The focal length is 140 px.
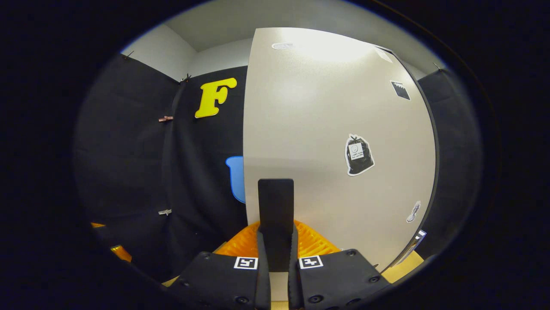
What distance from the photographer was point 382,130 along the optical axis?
0.494 ft

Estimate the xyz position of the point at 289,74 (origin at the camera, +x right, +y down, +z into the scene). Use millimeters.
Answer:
(19, -131, 156)

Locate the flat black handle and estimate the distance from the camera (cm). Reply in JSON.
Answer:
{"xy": [275, 206], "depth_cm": 11.8}

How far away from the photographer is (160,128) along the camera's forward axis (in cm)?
67.4

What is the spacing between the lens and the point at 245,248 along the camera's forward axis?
0.085 m

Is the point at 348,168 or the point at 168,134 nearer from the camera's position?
the point at 348,168

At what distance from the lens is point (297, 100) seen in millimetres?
157

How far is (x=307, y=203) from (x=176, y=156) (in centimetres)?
88.6

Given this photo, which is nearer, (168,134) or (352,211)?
(352,211)

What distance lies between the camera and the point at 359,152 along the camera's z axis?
6.02 inches

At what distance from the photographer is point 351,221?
153mm

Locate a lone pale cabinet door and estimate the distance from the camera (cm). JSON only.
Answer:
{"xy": [326, 129], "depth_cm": 15.5}

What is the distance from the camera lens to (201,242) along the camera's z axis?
69.3cm

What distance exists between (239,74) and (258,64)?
78.2cm

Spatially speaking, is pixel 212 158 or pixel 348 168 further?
pixel 212 158

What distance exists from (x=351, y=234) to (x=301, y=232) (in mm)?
106

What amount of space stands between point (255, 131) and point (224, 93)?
772mm

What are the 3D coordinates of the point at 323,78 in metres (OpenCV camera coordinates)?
(0.066, -0.125, 0.154)

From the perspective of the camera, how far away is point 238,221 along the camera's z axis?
718 mm
